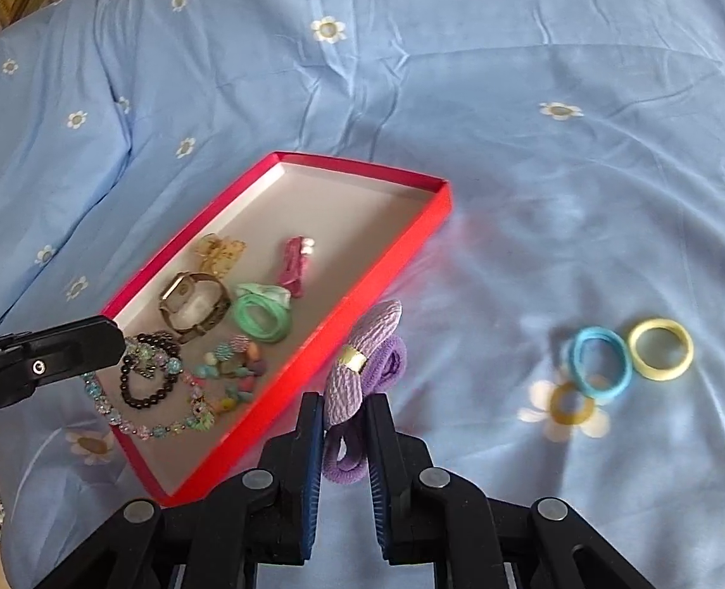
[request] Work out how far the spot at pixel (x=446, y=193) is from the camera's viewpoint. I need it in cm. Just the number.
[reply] 27.4
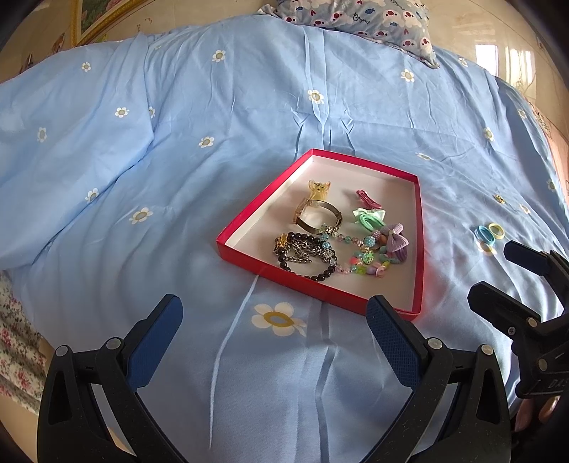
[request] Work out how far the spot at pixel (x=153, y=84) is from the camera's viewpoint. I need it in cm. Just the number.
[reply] 55.2
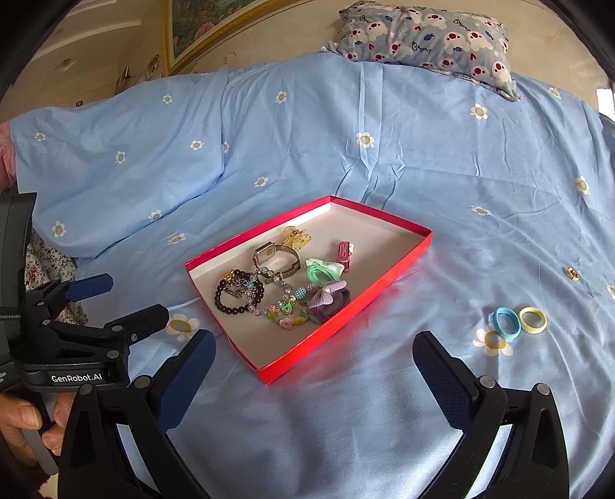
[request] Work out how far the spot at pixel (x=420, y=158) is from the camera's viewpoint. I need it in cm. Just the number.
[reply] 48.1
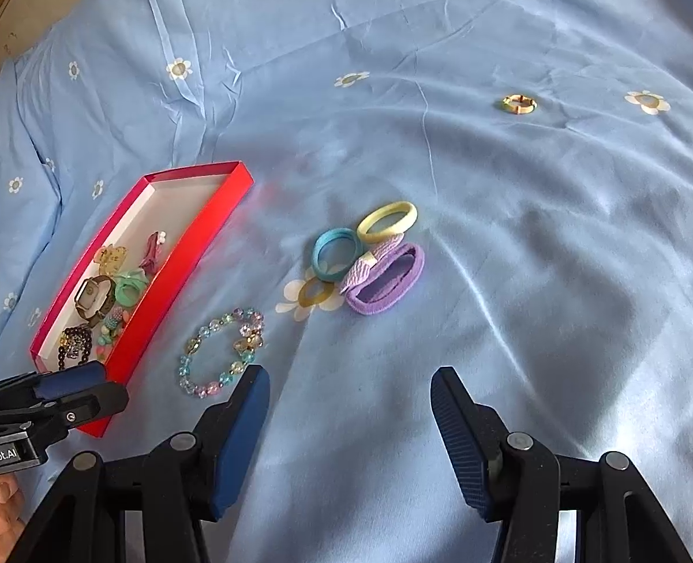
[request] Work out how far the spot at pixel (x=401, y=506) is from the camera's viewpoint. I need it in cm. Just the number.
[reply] 11.4
